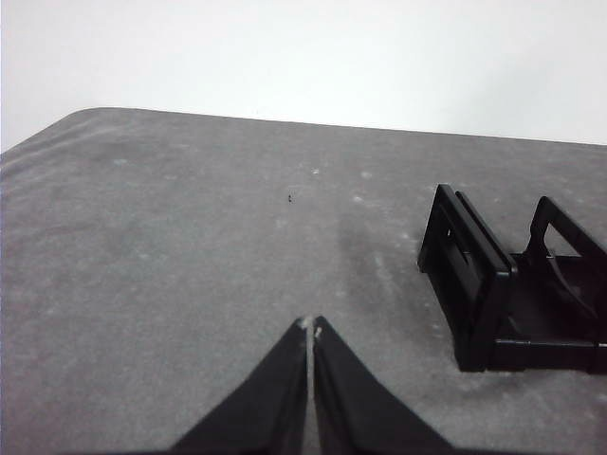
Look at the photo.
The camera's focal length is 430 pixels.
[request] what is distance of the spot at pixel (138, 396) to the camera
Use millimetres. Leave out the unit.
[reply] 245
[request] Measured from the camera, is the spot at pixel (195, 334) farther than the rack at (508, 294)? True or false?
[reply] true
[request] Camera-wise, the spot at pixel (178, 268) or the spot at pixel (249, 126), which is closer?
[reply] spot at pixel (178, 268)
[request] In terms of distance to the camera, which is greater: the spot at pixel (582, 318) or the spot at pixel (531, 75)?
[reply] spot at pixel (531, 75)
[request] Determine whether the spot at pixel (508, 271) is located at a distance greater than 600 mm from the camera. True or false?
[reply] false
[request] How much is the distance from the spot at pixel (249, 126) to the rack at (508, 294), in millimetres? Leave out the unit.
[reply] 510
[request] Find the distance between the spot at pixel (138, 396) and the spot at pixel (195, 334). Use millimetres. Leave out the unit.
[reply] 54
